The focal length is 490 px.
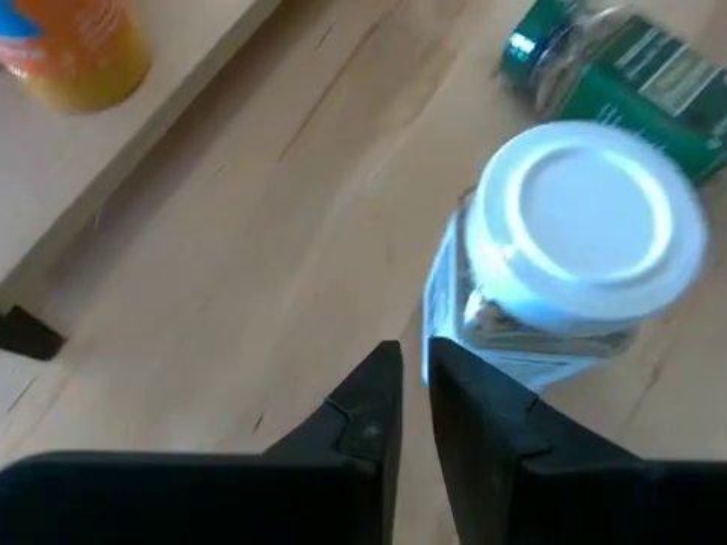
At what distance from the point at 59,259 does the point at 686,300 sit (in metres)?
0.265

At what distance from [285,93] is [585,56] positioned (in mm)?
135

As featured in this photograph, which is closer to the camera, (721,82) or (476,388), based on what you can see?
(476,388)

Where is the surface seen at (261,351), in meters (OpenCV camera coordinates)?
(-0.040, 0.031, 0.194)

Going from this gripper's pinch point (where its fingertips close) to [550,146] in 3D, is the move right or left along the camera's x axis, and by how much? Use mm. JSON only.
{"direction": "right", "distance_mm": 30}

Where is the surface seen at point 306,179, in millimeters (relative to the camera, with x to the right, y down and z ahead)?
(-26, -42, 223)

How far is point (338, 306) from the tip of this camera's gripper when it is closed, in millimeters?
94

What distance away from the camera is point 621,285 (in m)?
0.096

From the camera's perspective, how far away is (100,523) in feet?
0.116

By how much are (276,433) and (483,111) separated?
174 mm

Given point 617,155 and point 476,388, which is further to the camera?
point 617,155

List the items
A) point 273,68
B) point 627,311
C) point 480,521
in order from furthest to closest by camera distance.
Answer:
1. point 273,68
2. point 627,311
3. point 480,521

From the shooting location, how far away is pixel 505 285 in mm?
100

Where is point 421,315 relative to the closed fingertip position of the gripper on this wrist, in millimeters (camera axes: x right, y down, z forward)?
(13, -3, 90)

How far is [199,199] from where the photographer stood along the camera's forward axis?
0.717 ft

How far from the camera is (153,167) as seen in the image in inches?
8.83

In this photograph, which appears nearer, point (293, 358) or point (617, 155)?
point (617, 155)

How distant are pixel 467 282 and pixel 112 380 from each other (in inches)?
5.78

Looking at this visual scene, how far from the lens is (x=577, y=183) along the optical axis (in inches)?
4.03

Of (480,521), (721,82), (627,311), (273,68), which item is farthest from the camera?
(273,68)

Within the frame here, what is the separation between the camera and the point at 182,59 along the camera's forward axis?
190 millimetres

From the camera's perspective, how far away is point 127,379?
7.45 inches

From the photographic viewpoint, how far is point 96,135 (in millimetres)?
176

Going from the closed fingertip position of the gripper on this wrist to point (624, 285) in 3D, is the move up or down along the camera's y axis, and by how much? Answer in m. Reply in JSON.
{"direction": "up", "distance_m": 0.017}

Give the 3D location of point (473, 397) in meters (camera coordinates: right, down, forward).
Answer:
(0.017, 0.019, 0.075)

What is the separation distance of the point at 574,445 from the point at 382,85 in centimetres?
21.5

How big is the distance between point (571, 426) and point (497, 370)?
20 millimetres
